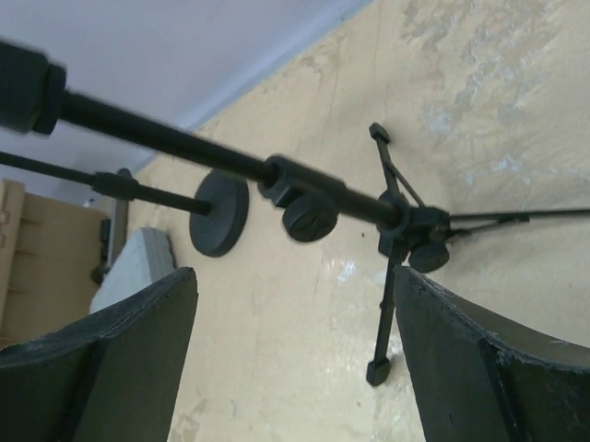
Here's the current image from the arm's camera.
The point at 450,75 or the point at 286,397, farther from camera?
The point at 286,397
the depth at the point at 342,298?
32.5 cm
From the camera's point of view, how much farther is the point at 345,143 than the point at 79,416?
29.3 cm
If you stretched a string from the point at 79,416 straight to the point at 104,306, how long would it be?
57.8 cm
